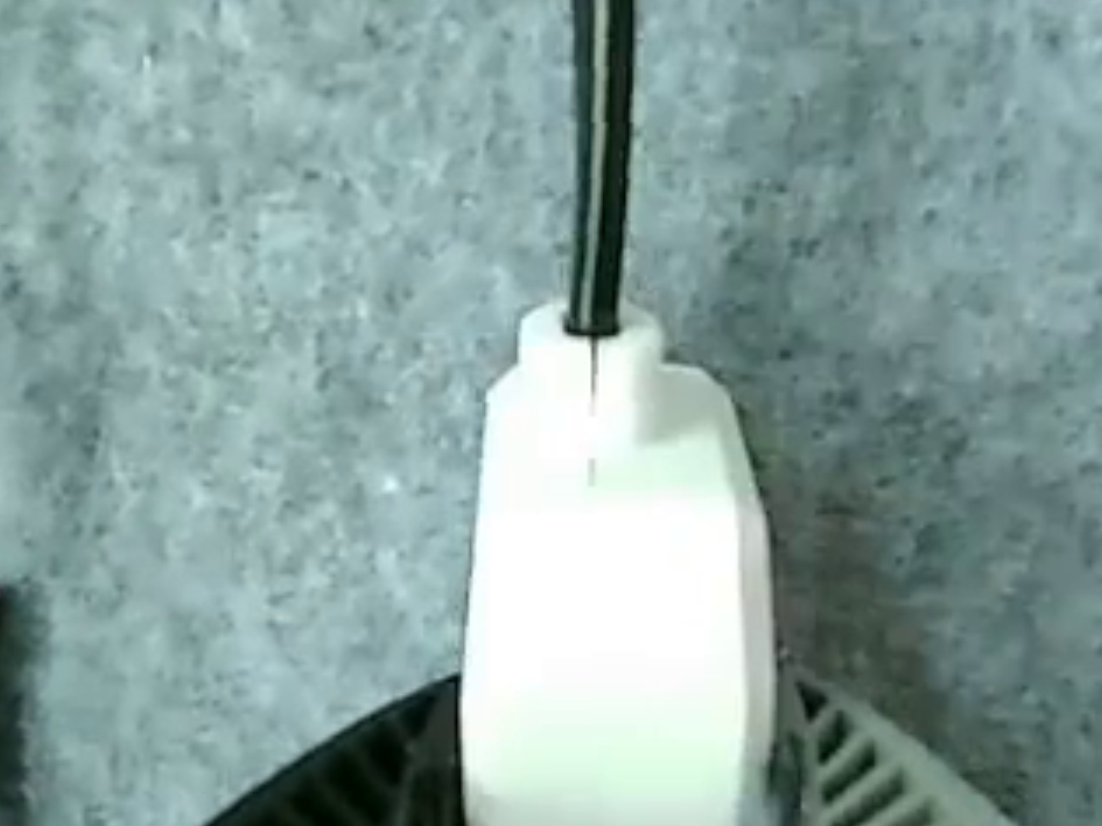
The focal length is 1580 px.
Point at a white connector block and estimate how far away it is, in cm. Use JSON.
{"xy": [599, 621], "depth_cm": 11.0}
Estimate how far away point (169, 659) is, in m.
0.141
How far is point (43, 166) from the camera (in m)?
0.124
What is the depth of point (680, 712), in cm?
10.9
